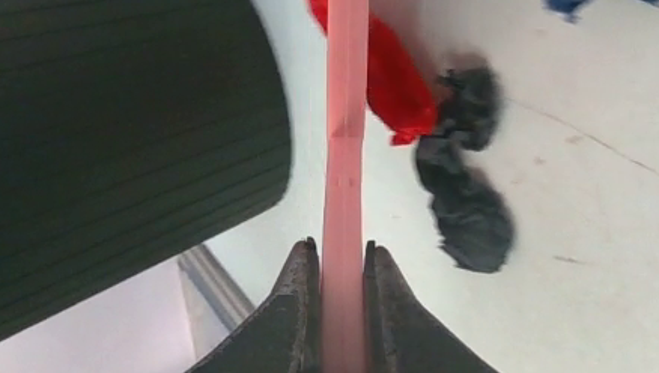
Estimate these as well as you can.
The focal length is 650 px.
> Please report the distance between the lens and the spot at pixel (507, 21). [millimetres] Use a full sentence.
The estimated depth of the spot at pixel (507, 21) from the camera is 218 mm.
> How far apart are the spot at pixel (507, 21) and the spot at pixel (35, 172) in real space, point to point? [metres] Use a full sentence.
The spot at pixel (507, 21) and the spot at pixel (35, 172) are 0.221 m apart.
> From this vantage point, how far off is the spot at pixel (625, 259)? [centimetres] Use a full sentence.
The distance between the lens and the spot at pixel (625, 259) is 20.9 cm.
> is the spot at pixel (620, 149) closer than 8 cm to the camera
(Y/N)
N.
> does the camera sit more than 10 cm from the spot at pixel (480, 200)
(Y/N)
Y.
